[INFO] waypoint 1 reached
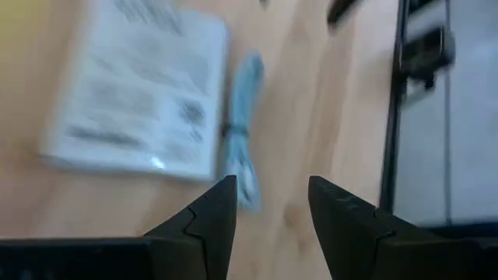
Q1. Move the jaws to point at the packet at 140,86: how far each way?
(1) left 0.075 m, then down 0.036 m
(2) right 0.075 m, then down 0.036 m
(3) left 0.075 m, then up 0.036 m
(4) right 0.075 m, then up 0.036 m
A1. 3

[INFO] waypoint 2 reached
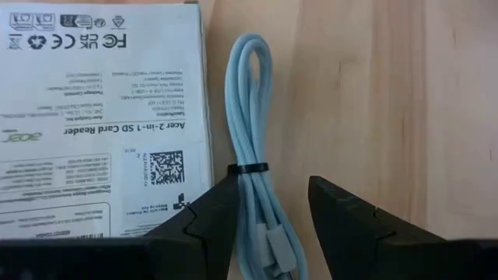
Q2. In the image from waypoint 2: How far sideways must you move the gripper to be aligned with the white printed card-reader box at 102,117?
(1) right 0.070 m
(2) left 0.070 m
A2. 2

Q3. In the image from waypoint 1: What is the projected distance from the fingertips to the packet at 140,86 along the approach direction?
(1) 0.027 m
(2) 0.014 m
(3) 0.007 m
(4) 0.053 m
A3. 4

